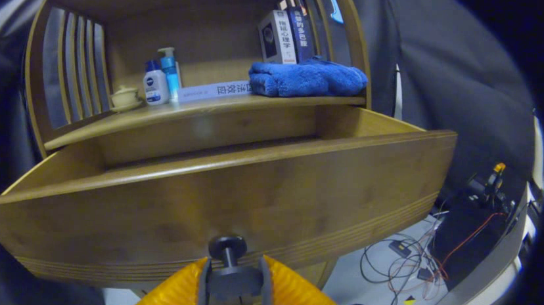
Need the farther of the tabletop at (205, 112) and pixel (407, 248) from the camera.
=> pixel (407, 248)
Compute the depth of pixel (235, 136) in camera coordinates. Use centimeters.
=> 42.8 cm
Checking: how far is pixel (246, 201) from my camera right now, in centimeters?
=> 13.9 cm
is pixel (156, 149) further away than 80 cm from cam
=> no
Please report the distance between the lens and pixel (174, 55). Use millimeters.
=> 540 mm
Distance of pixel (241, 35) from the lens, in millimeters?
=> 583 mm
